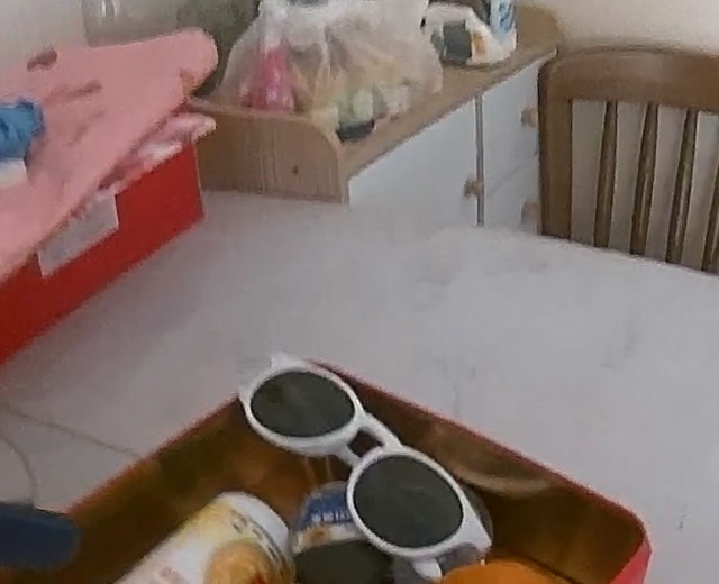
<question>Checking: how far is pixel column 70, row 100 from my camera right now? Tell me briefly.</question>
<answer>Pixel column 70, row 100 lies at roughly 59.3 centimetres from the camera.</answer>
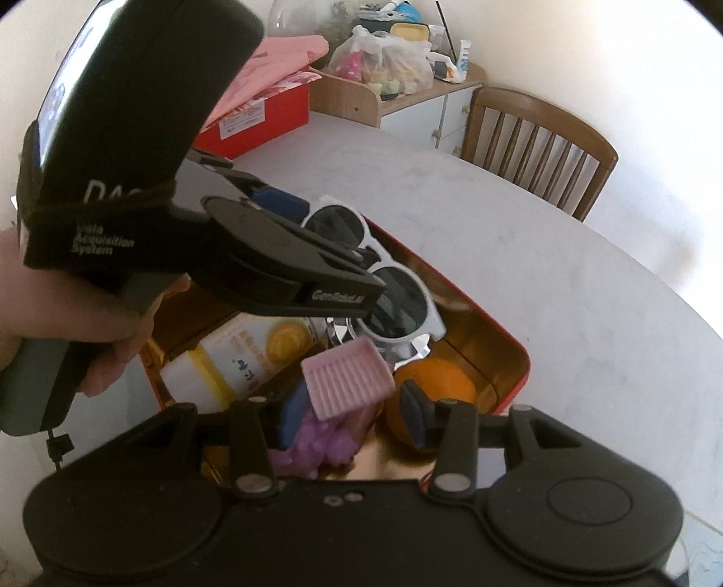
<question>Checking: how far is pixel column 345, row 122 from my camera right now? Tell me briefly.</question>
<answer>Pixel column 345, row 122 lies at roughly 50.5 centimetres from the camera.</answer>
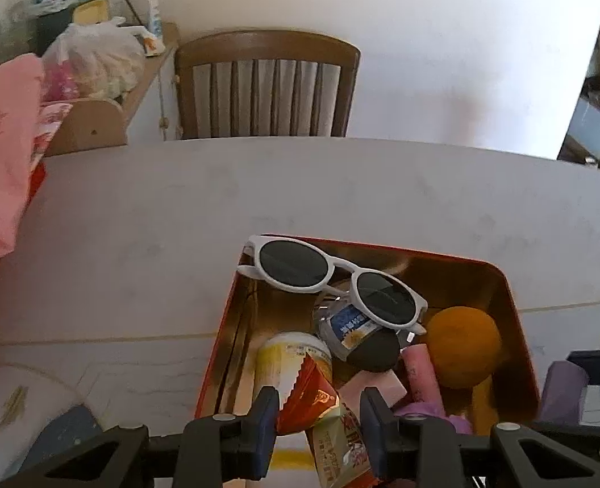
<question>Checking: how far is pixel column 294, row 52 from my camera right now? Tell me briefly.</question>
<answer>Pixel column 294, row 52 lies at roughly 98.1 centimetres from the camera.</answer>
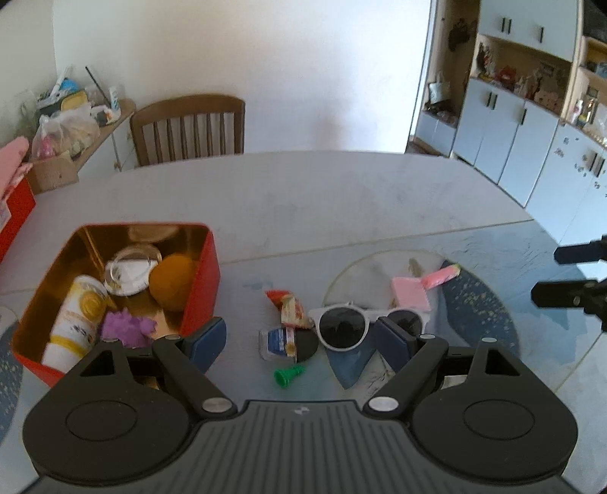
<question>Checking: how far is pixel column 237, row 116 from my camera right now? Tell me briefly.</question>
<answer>Pixel column 237, row 116 lies at roughly 95.2 centimetres from the camera.</answer>
